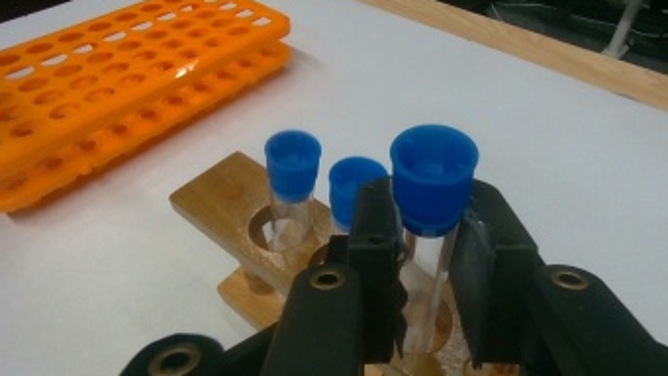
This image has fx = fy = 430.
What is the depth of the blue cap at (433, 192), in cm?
8.3
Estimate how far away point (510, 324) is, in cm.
7.8
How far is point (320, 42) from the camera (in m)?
0.416
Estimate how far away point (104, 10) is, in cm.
46.2
